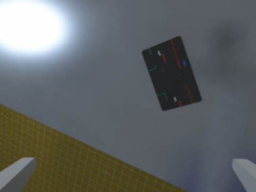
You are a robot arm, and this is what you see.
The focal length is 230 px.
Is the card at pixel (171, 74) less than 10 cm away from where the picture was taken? no
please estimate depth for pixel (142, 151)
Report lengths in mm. 334 mm
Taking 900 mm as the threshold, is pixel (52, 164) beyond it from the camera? yes
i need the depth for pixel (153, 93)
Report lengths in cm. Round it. 31 cm
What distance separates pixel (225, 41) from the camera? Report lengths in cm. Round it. 26 cm
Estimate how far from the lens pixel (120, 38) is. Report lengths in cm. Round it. 31 cm
